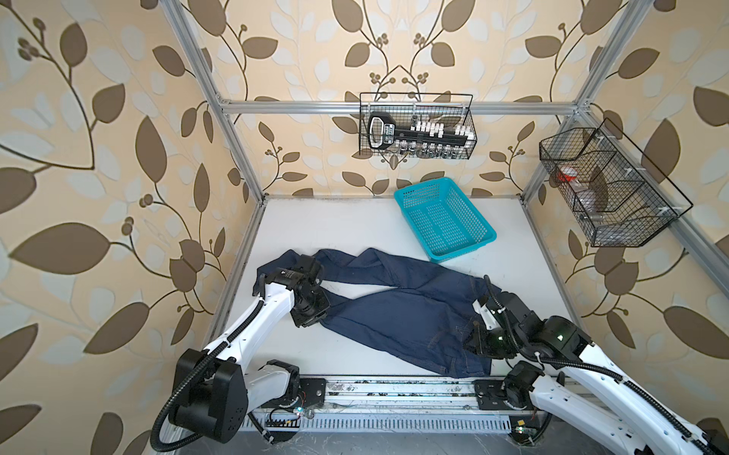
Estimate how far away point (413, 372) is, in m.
0.795
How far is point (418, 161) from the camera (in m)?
1.122
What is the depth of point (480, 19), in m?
0.759
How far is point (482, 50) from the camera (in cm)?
81.4
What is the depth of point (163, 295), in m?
0.721
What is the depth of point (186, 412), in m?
0.413
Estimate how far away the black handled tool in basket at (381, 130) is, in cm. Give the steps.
Opposite edges: (381, 110), (381, 149)
Real span ≈ 11.8 cm
Span in pixels = 149 - 110 = 39 px
Focal length ≈ 280 px
Depth = focal length * real span / span in pixels = 280 * 11.8 / 39 = 84.7 cm
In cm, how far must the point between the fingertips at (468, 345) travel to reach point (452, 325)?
7.2
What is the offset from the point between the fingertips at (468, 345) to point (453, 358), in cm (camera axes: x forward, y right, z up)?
5.2, -2.4, -5.8
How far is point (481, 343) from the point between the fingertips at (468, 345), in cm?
11.0
